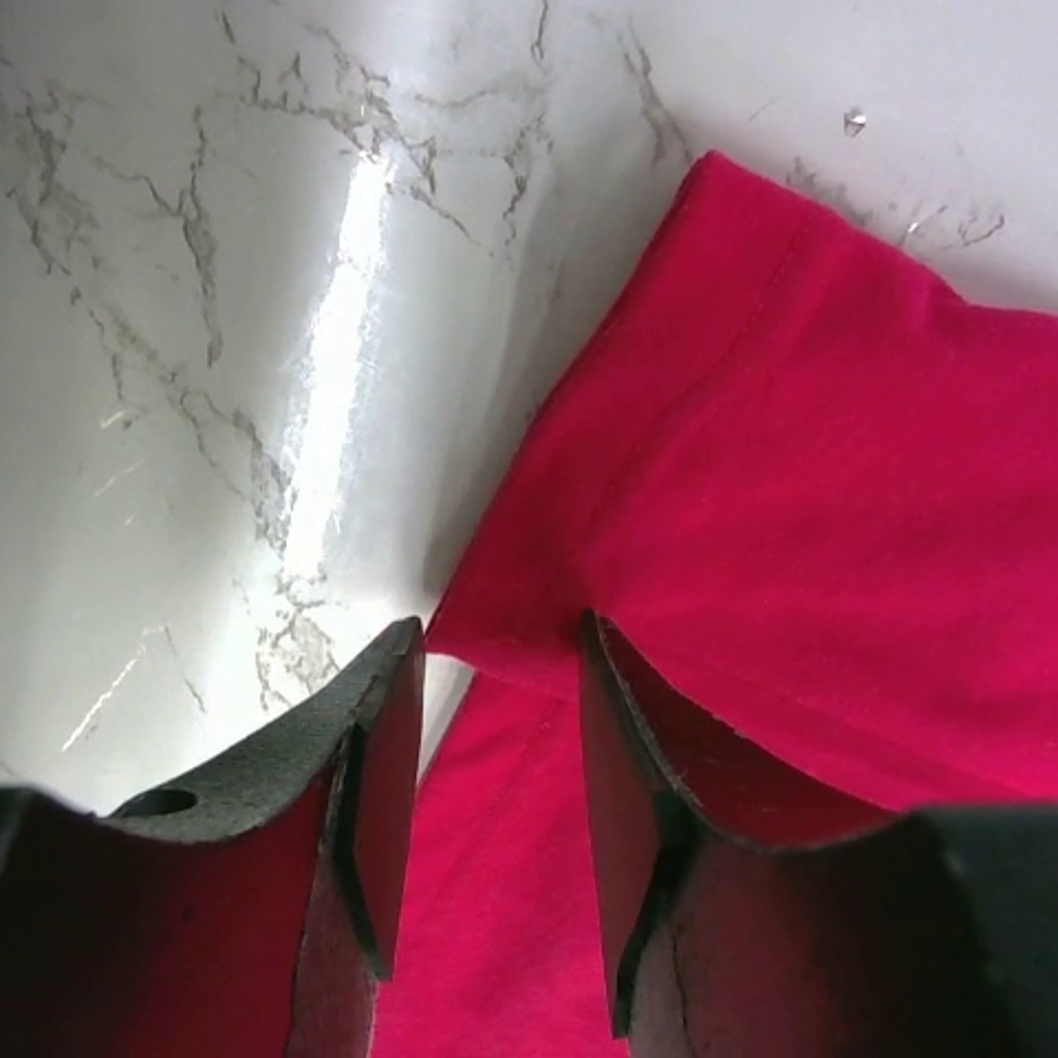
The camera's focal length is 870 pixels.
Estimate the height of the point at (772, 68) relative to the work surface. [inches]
0.0

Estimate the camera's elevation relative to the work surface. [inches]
5.3

